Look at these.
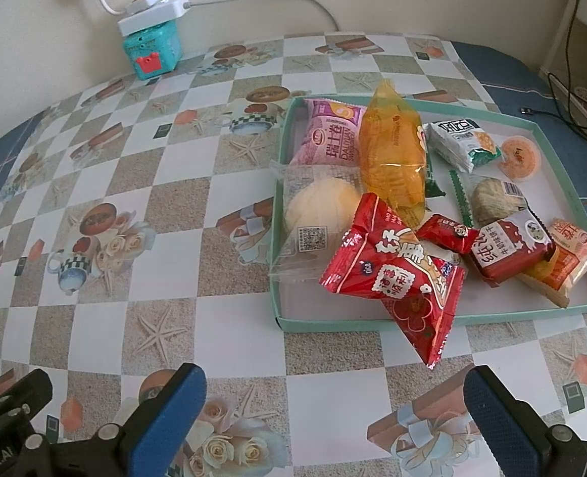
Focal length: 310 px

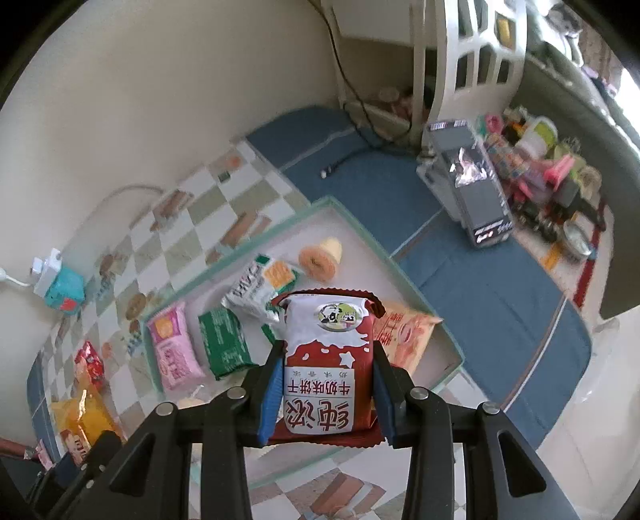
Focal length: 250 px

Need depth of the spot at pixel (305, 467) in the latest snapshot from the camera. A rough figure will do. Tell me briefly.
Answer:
Roughly 0.18 metres.
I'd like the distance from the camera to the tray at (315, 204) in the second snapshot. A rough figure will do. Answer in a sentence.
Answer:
The camera is 0.28 metres from the tray at (315, 204) in the second snapshot.
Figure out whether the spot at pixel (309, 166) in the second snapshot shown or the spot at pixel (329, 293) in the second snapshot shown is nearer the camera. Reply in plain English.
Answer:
Looks like the spot at pixel (329, 293) in the second snapshot shown.
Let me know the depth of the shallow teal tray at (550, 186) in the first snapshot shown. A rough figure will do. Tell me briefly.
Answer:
About 0.25 metres.
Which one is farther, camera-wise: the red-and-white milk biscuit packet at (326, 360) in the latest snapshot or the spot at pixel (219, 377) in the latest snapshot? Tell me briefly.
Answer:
Probably the spot at pixel (219, 377) in the latest snapshot.
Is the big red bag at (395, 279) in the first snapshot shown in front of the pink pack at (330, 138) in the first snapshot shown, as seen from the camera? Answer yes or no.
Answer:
Yes
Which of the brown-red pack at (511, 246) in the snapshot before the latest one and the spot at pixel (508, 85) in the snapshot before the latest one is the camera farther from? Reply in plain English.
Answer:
The spot at pixel (508, 85) in the snapshot before the latest one, I'd say.
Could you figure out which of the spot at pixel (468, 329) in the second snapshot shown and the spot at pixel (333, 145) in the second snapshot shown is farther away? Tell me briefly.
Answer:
The spot at pixel (333, 145) in the second snapshot shown.
